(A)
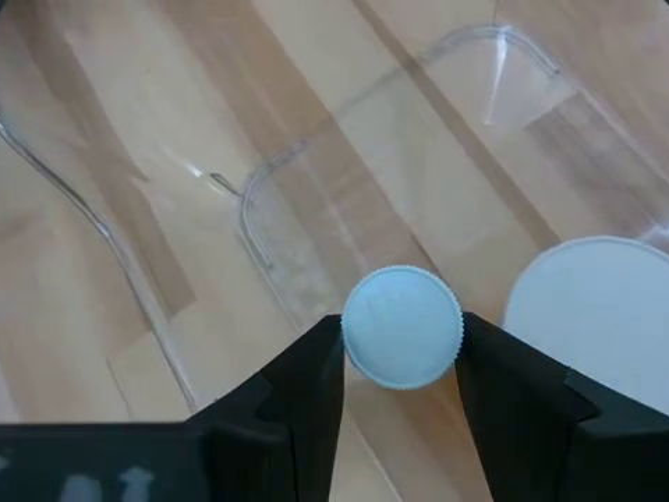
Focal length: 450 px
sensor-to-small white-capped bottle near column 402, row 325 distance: 91 millimeters
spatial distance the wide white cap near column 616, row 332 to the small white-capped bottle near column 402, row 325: 82 millimeters
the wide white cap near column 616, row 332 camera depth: 131 millimeters
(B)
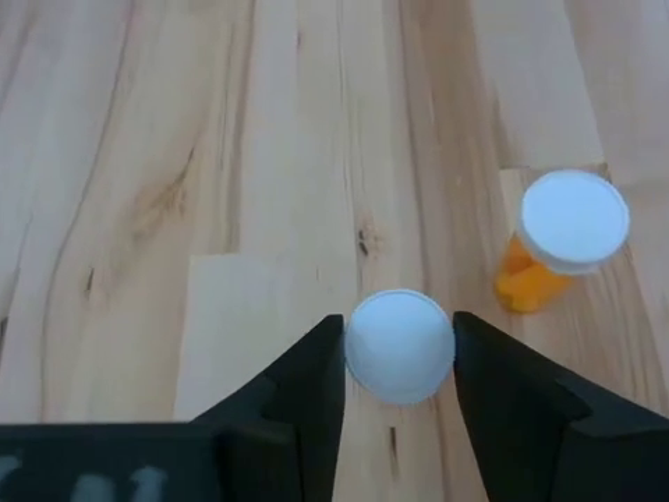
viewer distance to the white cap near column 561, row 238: 108 millimeters
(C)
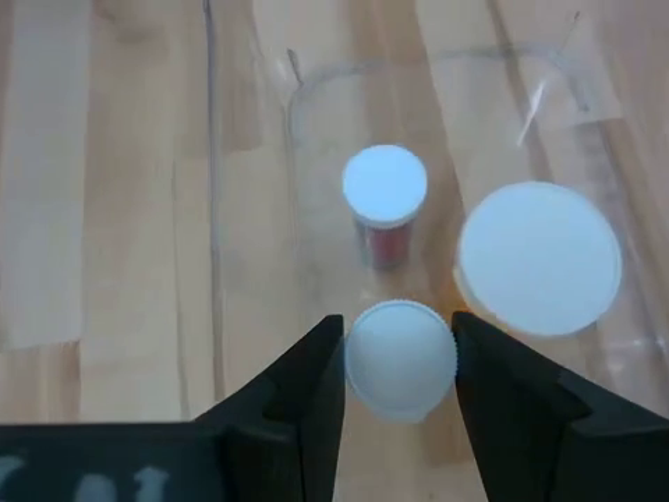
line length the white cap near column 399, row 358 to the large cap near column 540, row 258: 52 millimeters
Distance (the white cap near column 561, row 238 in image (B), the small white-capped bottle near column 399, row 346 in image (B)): 48 millimeters
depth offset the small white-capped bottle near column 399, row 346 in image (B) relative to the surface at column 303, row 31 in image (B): -131 millimeters
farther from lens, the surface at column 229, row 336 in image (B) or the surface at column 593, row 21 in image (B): the surface at column 593, row 21 in image (B)
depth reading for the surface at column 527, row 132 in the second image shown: 189 millimeters
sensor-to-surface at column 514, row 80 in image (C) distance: 217 millimeters
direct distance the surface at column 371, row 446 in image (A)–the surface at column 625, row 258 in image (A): 104 millimeters
